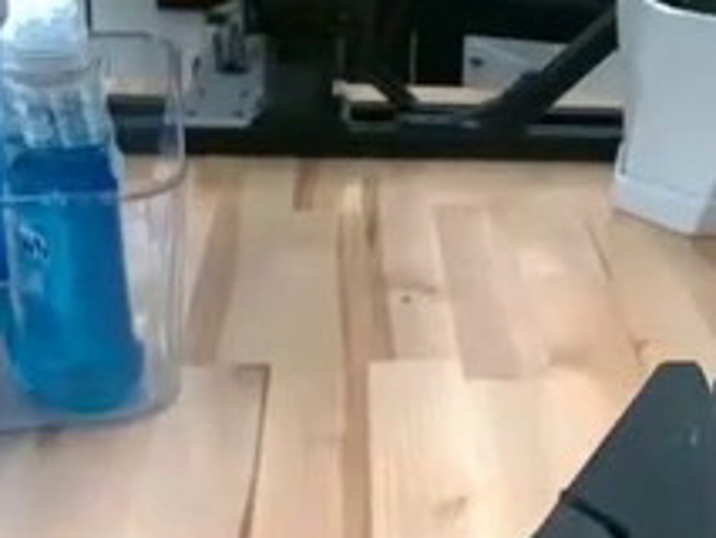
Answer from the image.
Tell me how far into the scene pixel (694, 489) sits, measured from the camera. Approx. 7.5 cm
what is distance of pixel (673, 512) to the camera Approx. 7.2 cm
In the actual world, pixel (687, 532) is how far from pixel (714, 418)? Approx. 2.2 cm
